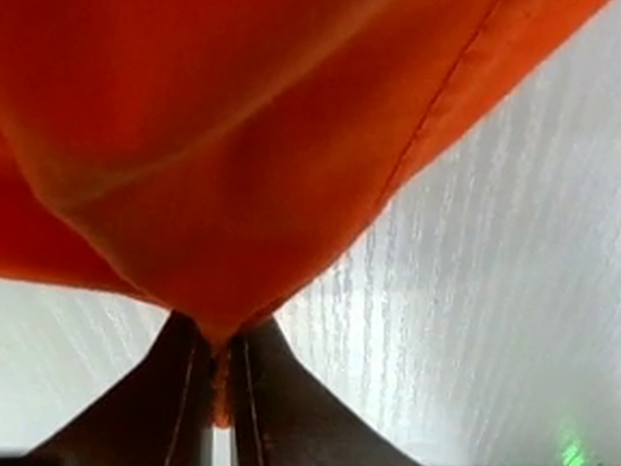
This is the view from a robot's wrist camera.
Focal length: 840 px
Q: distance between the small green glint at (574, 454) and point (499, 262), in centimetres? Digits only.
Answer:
10.9
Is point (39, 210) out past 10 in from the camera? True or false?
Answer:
False
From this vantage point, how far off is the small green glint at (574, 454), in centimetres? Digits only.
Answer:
23.0
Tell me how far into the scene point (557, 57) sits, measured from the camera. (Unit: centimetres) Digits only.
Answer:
10.3
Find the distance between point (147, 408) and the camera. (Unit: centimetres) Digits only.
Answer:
9.2
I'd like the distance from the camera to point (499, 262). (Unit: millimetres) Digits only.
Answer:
144
